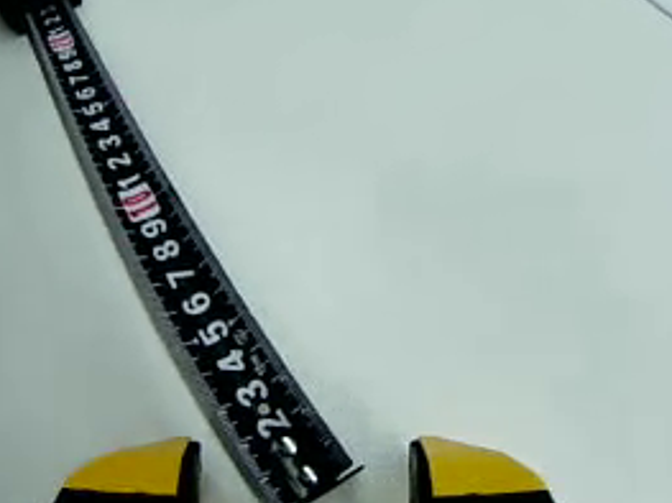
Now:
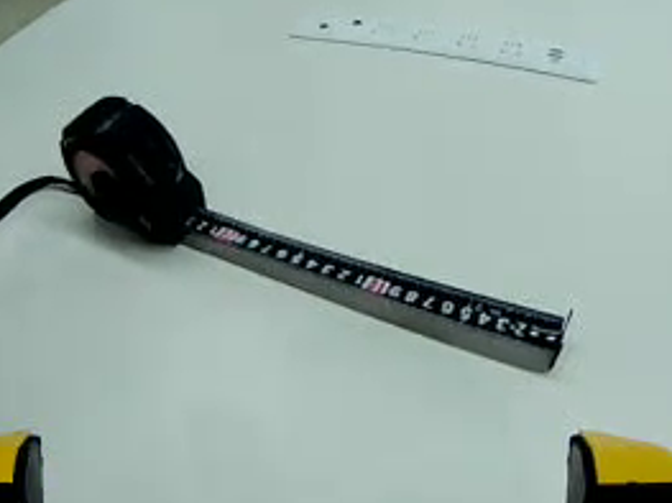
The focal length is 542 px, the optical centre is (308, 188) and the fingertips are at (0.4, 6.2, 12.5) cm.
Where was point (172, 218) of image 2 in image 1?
out of view
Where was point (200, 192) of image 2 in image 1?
out of view
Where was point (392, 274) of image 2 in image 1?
[169, 195]
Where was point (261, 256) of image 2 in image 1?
[64, 84]
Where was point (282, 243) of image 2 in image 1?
[97, 83]
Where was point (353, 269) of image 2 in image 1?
[136, 160]
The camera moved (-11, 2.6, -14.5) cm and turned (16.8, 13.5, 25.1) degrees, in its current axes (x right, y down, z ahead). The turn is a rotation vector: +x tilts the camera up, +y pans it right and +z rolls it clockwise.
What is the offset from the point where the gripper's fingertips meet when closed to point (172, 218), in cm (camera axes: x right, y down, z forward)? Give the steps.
Same point in image 1: out of view, so can't triangulate
Depth by eye ≈ 33.0 cm
Right of the camera ≈ -8.5 cm
Down from the camera ≈ 1.9 cm
Offset = (right, down, depth) − fingertips = (-8.5, 1.9, 33.0) − (0.4, 6.2, 12.5) = (-8.9, -4.3, 20.5) cm
Between the fingers? no
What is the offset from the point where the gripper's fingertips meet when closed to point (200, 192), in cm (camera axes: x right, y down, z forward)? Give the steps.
Same point in image 1: out of view, so can't triangulate
Depth by eye ≈ 34.6 cm
Right of the camera = (x − centre x) × depth / focal length = (200 − 308) × 34.6 / 542 = -6.9 cm
Down from the camera = (y − centre y) × depth / focal length = (192 − 188) × 34.6 / 542 = 0.3 cm
Offset = (right, down, depth) − fingertips = (-6.9, 0.3, 34.6) − (0.4, 6.2, 12.5) = (-7.3, -5.9, 22.1) cm
Between the fingers? no
